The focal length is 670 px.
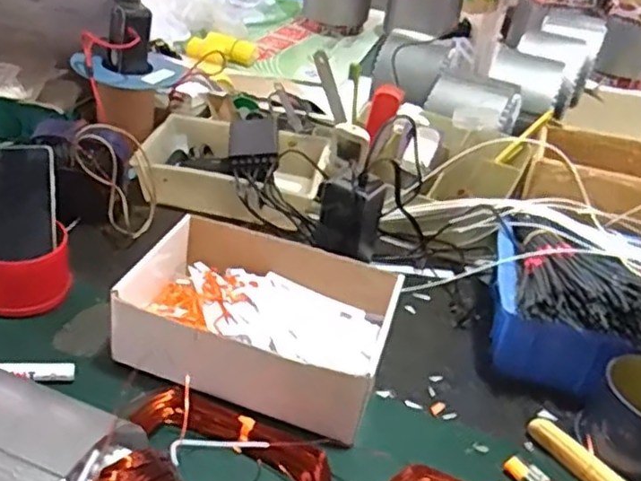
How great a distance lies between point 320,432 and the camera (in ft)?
1.932

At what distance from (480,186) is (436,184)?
0.235 feet

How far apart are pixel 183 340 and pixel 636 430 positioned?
0.389m

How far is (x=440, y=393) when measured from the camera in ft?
2.223

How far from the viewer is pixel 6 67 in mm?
977

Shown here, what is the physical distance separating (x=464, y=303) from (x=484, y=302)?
0.072 ft

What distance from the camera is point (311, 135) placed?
3.333 feet

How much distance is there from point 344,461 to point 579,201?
0.435 meters

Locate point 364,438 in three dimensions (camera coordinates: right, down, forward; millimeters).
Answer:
(38, 177, 610)

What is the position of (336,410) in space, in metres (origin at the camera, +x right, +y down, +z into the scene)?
(0.013, 0.145, 0.576)

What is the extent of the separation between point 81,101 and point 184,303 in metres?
0.455

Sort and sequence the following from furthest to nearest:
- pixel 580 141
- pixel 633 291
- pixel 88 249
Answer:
pixel 580 141 > pixel 88 249 > pixel 633 291

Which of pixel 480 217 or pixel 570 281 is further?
pixel 480 217

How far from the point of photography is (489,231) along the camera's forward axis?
2.766 ft

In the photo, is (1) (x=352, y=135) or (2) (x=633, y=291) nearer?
(2) (x=633, y=291)

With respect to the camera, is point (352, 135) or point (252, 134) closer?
point (352, 135)

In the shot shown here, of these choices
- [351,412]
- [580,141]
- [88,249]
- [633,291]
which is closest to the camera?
[351,412]

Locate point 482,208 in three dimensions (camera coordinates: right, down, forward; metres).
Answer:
(0.189, -0.037, 0.829)

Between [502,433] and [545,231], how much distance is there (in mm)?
239

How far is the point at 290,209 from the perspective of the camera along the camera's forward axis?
2.750 ft

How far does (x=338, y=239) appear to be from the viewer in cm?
75.5

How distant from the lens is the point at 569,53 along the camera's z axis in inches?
49.45

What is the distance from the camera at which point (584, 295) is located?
2.162 feet
